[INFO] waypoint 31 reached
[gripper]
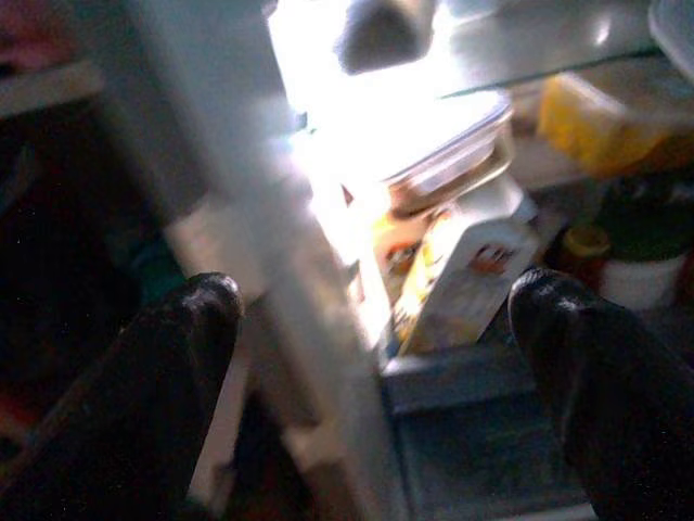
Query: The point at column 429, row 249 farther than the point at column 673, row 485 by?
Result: 34.2 cm
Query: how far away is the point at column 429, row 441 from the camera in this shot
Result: 46.6 cm
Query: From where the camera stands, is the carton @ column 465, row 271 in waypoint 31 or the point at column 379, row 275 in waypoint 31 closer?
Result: the carton @ column 465, row 271 in waypoint 31
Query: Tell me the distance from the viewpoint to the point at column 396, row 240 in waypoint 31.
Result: 43.7 cm
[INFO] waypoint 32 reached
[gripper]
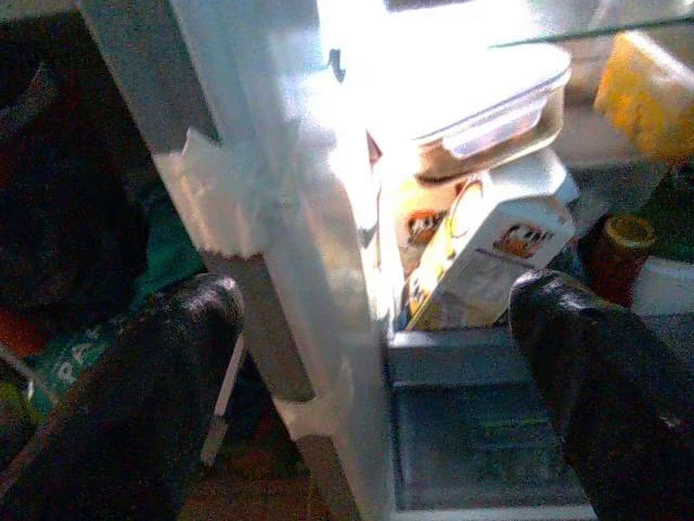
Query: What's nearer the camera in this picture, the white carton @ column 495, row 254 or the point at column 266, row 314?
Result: the point at column 266, row 314
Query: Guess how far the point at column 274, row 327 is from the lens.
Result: 17.9 cm
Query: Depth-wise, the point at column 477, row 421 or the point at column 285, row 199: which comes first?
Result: the point at column 285, row 199
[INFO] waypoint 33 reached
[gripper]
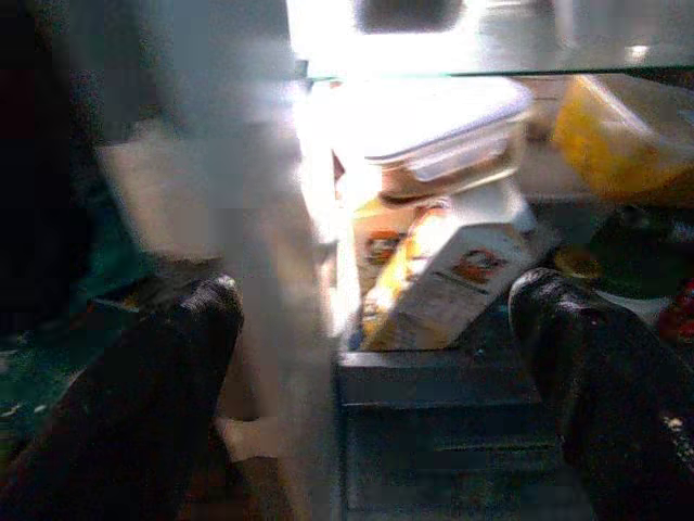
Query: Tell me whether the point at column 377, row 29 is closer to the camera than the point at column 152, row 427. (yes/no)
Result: no
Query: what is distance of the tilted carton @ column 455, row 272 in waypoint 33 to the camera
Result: 33.2 cm
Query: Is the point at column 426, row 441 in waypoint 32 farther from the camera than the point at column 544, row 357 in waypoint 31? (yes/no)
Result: yes
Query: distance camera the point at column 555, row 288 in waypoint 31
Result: 8.4 cm
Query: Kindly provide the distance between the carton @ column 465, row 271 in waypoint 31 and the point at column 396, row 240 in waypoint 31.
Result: 9.2 cm
